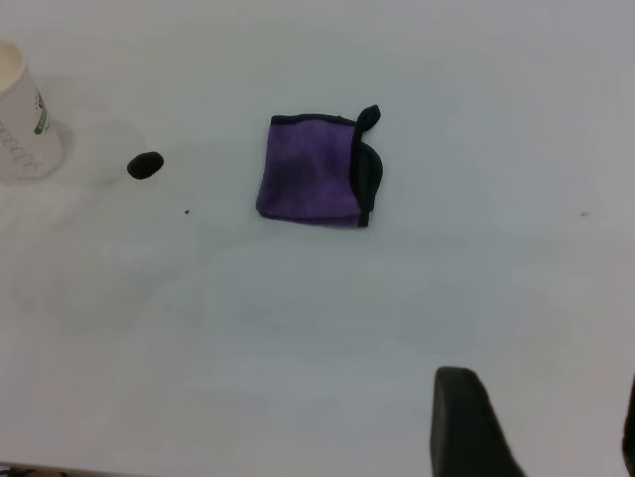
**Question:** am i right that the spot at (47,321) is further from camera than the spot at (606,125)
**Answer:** nope

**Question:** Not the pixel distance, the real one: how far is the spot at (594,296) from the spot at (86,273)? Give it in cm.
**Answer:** Somewhere around 44.1 centimetres.

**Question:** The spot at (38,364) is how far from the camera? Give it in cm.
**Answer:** Somewhere near 50.4 centimetres.

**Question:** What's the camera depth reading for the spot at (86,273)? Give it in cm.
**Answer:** 54.9 centimetres, roughly.

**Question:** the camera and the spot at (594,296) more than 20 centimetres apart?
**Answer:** yep

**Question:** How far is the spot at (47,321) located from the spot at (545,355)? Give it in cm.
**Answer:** Somewhere around 41.6 centimetres.

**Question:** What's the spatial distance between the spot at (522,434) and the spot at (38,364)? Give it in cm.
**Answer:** 38.8 centimetres

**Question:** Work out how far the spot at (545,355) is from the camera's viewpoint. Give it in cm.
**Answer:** That's 48.3 centimetres.

